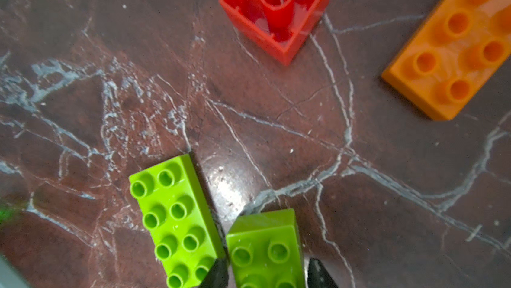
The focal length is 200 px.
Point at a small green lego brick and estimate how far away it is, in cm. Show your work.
Position in the image: (165, 187)
Opposite edges: (150, 234), (210, 212)
Apparent span = √((210 - 150)² + (234 - 212)²) = 64 px
Real span ≈ 3.3 cm
Depth = focal length × real span / apparent span = 200 × 3.3 / 64 = 10.3 cm
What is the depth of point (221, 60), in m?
0.103
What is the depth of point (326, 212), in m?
0.104
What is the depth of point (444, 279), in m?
0.100
